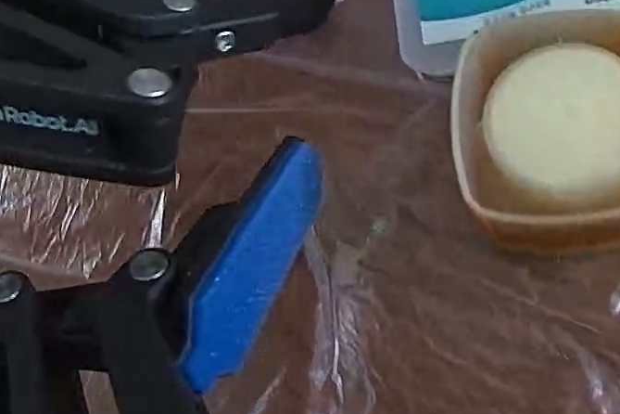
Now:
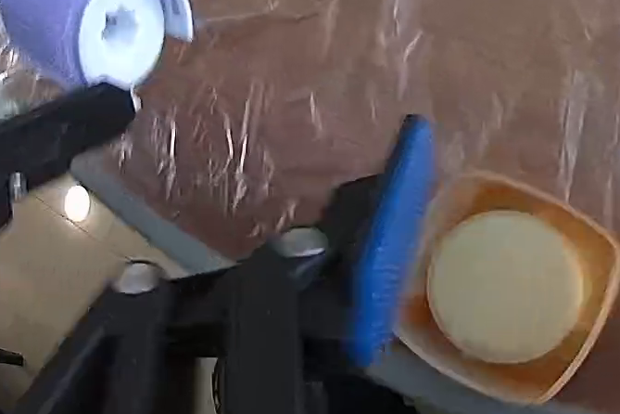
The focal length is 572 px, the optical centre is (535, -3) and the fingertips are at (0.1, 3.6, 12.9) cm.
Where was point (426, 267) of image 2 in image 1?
out of view
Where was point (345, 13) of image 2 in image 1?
[267, 333]
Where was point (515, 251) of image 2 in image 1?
out of view
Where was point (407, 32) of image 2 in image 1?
[355, 388]
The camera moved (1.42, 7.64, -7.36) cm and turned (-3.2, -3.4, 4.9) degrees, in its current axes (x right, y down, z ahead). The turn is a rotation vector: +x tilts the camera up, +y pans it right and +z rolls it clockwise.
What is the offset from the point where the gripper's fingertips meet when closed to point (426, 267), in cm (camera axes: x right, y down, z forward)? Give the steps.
Match in image 1: out of view, so can't triangulate
Depth by eye ≈ 11.8 cm
Right of the camera ≈ -2.5 cm
Down from the camera ≈ 6.1 cm
Offset = (right, down, depth) − fingertips = (-2.5, 6.1, 11.8) − (0.1, 3.6, 12.9) = (-2.6, 2.5, -1.1) cm
Between the fingers? no
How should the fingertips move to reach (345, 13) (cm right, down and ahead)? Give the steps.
Match in image 1: (267, 333)
Lens distortion: too large to triangulate
Depth by eye ≈ 19.1 cm
Right of the camera ≈ -6.6 cm
Down from the camera ≈ 0.5 cm
Offset = (right, down, depth) − fingertips = (-6.6, 0.5, 19.1) − (0.1, 3.6, 12.9) = (-6.7, -3.1, 6.2) cm
Between the fingers? no
